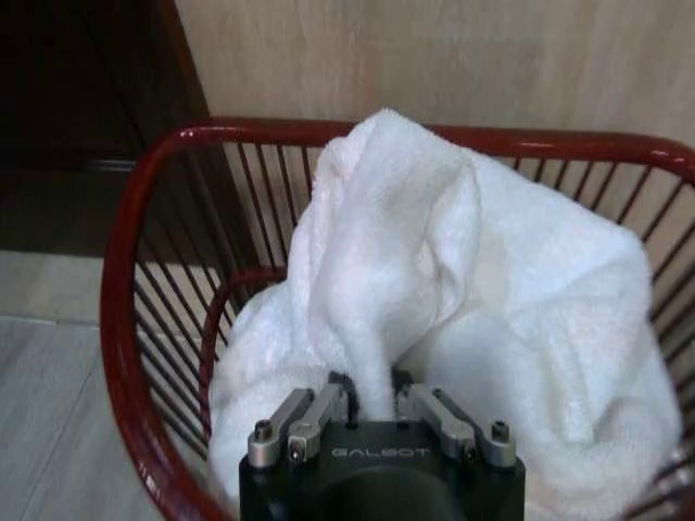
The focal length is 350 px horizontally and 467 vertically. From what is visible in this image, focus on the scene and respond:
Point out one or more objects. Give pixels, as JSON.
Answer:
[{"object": "hamper", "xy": [174, 316]}]

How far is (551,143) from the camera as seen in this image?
246mm
